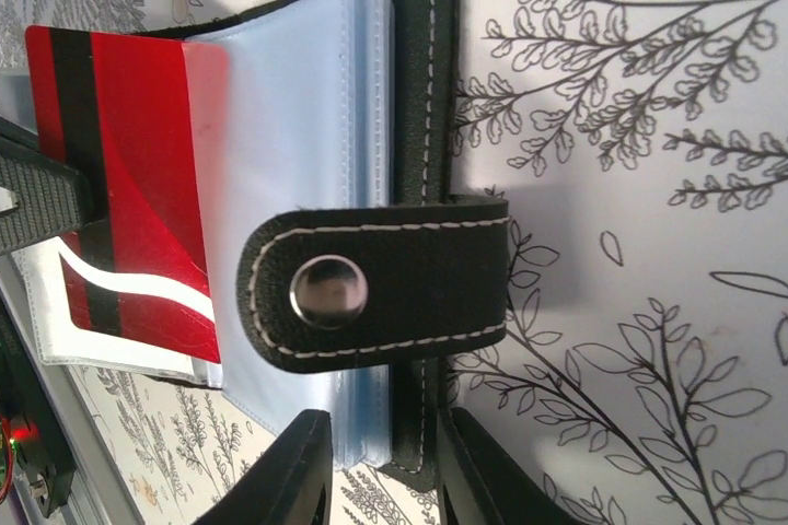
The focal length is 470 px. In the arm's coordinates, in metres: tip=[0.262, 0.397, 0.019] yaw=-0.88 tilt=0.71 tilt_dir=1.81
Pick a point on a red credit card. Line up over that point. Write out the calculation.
Red credit card: at (128, 90)
Where the gripper would land: (406, 423)
Offset right in the picture ≈ -0.068 m
Offset up in the picture ≈ 0.075 m
Picture right, in the arm's axes = (cos(yaw), sin(yaw)) = (cos(-0.88), sin(-0.88)) = (0.637, -0.771)
Picture up, in the arm's axes = (-sin(yaw), cos(yaw)) = (0.771, 0.637)
Move = offset right * picture right + offset up * picture up = -0.068 * (0.637, -0.771) + 0.075 * (0.771, 0.637) = (0.015, 0.100) m
Target = tip + move = (0.262, 0.397) + (0.015, 0.100) = (0.277, 0.497) m
Distance to move = sqrt(0.015^2 + 0.100^2) = 0.101 m
Lined up already (within 0.02 m)? 0.101 >= 0.02, so no
